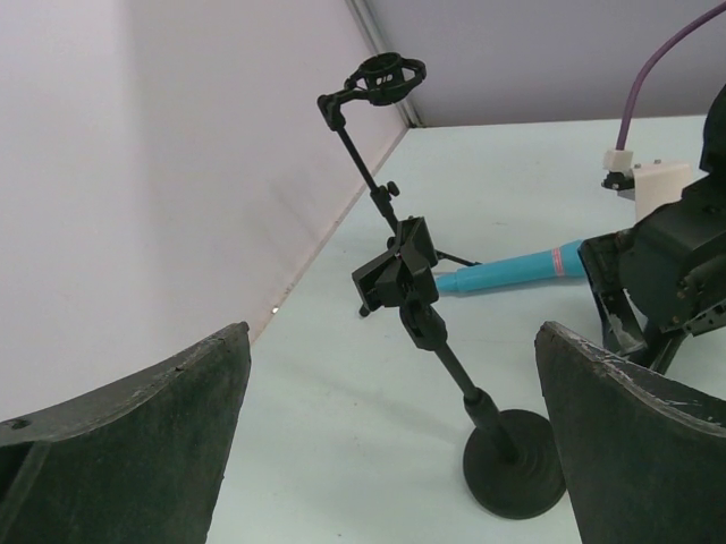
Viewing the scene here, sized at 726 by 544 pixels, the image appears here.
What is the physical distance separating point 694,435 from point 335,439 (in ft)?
1.93

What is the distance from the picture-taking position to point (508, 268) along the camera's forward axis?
2.045 feet

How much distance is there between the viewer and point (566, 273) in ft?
1.93

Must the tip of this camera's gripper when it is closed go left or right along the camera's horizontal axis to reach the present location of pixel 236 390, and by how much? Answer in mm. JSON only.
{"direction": "left", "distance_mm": 44}

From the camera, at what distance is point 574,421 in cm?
11.3

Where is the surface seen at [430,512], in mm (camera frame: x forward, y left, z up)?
(501, -71, -251)

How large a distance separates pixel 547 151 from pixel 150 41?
0.60 m

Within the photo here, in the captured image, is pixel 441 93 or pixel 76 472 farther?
pixel 441 93

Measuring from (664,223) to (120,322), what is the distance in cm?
65.2

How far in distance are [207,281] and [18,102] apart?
1.051 feet

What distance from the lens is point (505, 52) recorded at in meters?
0.84

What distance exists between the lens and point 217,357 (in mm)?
125

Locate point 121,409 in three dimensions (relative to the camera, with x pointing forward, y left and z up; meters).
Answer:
(0.085, 0.041, -0.023)

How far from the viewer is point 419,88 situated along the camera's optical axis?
3.314 feet

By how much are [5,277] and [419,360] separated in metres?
0.49

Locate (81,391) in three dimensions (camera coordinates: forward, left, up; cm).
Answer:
(65.2, 36.2, -15.5)

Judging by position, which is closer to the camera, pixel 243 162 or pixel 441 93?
pixel 243 162

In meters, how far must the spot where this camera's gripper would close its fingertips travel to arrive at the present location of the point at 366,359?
0.54

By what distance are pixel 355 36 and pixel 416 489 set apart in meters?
0.80

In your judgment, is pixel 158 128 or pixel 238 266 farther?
pixel 238 266

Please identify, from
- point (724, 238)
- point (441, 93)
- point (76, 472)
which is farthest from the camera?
point (441, 93)

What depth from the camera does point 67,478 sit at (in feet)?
0.23

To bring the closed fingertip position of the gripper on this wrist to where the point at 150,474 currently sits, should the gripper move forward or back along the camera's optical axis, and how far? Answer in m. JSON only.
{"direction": "back", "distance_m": 0.056}

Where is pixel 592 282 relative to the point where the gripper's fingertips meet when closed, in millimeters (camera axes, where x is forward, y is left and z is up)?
(260, -190, 10)

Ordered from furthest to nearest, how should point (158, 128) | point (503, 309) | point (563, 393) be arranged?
point (158, 128), point (503, 309), point (563, 393)

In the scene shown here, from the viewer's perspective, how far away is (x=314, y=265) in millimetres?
872

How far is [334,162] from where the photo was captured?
3.068 ft
